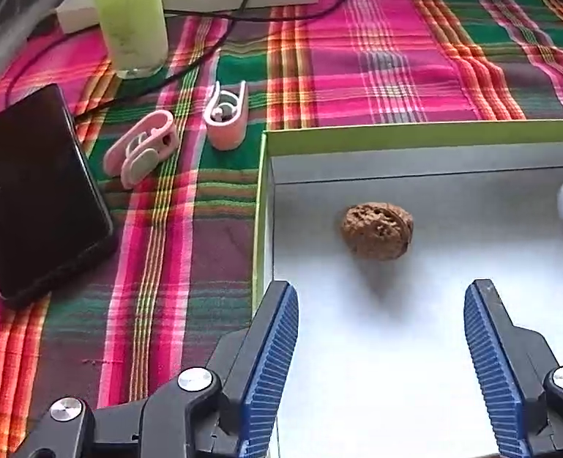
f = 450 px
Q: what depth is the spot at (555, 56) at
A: 11.2 in.
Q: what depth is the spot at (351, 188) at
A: 8.7 in.
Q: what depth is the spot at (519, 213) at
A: 7.9 in.
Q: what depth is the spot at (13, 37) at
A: 15.8 in.
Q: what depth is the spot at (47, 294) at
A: 8.1 in.
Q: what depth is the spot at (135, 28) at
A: 11.0 in.
